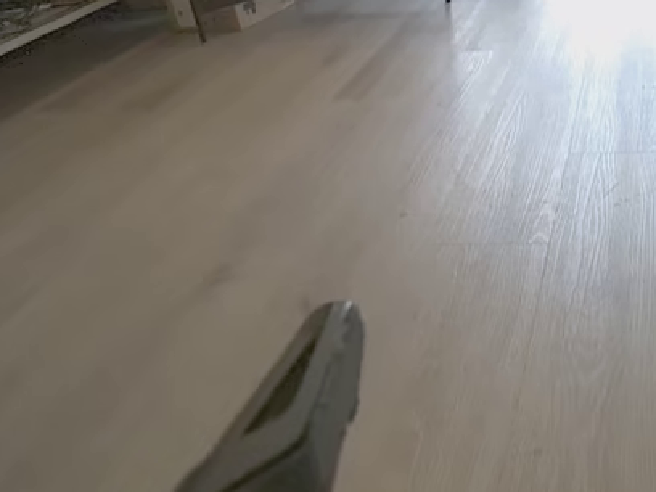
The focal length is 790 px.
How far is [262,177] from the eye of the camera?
142.1 cm

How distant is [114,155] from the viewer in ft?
5.38

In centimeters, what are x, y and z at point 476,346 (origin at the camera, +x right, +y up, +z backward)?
(16.6, -11.4, -89.0)

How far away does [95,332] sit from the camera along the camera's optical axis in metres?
1.10

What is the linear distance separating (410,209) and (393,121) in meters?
0.37

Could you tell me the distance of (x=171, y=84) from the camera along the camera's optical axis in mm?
1990

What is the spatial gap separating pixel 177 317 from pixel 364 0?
161.4cm

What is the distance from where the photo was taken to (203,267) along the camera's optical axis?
1186 mm

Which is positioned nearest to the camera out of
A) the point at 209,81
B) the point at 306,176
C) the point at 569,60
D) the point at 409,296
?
the point at 409,296

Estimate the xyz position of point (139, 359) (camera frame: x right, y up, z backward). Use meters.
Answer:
(-0.213, -0.132, -1.027)

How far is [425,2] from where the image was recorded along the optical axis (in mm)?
2288

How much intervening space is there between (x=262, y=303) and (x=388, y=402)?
0.28m

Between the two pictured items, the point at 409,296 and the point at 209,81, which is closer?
the point at 409,296

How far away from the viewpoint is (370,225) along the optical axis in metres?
1.18

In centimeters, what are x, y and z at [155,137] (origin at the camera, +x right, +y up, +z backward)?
(-32.8, 21.5, -168.2)

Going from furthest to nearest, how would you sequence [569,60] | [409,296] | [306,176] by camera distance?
[569,60] → [306,176] → [409,296]

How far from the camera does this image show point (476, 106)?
1.50m

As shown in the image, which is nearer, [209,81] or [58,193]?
[58,193]

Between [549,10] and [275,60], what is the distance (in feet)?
2.35

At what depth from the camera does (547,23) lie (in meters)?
1.91

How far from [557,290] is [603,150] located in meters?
0.40

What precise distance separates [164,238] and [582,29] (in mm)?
1104
